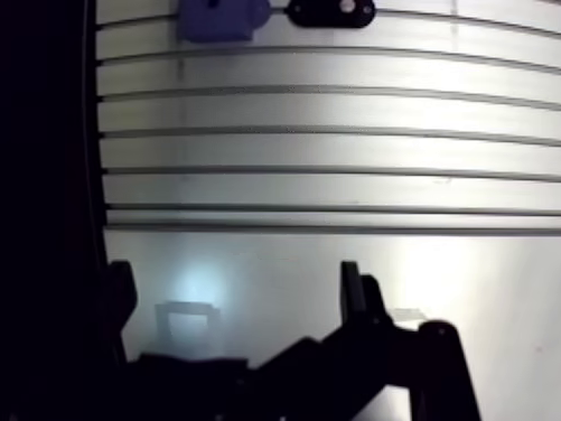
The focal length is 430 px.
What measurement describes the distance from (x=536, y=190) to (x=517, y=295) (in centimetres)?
15.4

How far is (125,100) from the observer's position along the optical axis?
1.752ft

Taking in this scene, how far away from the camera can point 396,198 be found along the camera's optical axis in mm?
535

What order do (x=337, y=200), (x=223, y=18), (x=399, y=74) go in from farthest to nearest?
(x=337, y=200), (x=399, y=74), (x=223, y=18)

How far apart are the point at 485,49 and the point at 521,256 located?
28.7 cm

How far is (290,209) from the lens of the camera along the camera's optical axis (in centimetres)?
55.4

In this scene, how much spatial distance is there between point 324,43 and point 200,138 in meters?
0.195

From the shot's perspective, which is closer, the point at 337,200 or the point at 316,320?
the point at 337,200

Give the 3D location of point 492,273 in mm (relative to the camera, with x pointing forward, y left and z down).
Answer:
(539, -292, 87)

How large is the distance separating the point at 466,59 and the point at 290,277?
0.367m

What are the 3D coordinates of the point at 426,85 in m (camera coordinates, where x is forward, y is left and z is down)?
(0.494, -0.178, -0.156)

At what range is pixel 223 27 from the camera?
1.419ft

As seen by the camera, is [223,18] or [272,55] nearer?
[223,18]

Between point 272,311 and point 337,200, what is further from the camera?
point 272,311

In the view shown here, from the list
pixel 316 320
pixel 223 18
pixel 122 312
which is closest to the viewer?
pixel 122 312

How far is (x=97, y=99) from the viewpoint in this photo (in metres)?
0.539

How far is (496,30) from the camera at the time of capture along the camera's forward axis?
18.29 inches

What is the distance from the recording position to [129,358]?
0.628 metres

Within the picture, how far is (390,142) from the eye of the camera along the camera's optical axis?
518mm

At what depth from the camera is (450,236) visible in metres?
0.532

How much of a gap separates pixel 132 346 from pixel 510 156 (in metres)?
0.618

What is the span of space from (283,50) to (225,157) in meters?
0.153

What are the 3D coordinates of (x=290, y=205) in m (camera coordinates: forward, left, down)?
(0.551, -0.013, -0.006)
